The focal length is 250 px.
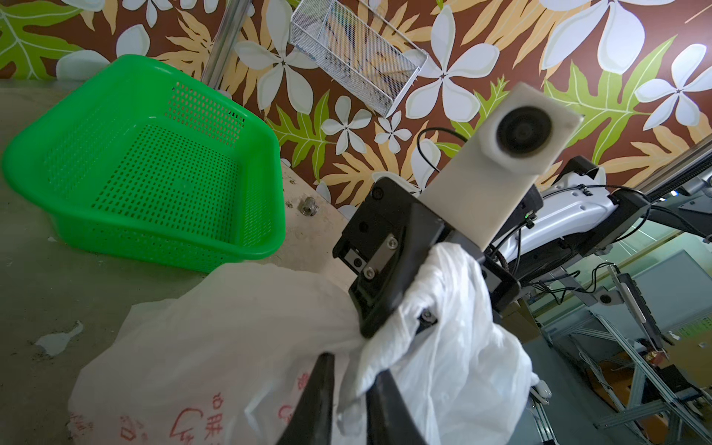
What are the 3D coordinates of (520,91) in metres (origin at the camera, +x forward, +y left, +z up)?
(0.118, -0.079, 0.056)

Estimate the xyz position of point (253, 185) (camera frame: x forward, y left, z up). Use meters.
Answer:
(0.493, 0.196, 0.061)

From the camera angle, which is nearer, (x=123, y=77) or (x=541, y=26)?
(x=123, y=77)

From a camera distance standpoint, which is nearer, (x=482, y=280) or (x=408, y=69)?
(x=482, y=280)

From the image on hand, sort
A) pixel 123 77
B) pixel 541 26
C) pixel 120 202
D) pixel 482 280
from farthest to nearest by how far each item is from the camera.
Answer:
1. pixel 541 26
2. pixel 123 77
3. pixel 120 202
4. pixel 482 280

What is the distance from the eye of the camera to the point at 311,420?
5.9cm

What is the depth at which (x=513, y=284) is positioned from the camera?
147 mm

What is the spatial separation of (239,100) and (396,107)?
1.538ft

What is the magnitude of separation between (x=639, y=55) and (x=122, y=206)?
37.66 inches

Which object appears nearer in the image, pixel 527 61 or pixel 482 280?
pixel 482 280

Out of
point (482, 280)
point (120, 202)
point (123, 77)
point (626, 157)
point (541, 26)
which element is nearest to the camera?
point (482, 280)

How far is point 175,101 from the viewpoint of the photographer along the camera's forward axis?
19.05 inches

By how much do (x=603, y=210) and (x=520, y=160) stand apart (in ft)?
0.917

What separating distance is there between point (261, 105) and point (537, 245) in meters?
0.744

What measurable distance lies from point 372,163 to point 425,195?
0.582 metres

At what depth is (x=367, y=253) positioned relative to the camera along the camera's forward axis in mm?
167

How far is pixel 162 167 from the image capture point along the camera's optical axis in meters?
0.423

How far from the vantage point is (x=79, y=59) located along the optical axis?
438 millimetres

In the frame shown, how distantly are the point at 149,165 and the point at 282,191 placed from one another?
216 millimetres

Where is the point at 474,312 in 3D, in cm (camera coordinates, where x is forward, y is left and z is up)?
(10.6, -5.2, -3.7)

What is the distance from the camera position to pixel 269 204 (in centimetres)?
41.5

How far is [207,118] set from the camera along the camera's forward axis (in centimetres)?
51.8

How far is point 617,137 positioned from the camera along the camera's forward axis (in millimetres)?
566
